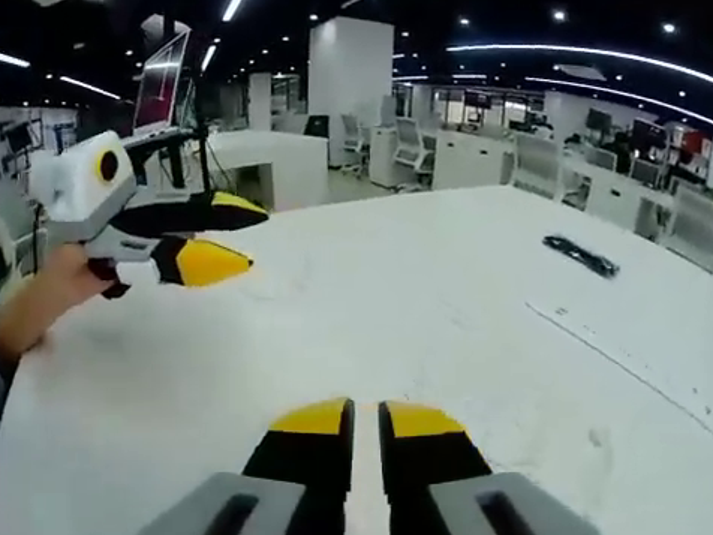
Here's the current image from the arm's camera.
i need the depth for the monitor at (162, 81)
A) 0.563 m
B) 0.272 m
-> A
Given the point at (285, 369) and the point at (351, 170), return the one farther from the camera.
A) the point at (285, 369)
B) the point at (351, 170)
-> B
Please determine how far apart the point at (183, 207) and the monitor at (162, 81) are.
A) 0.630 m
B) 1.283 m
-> A
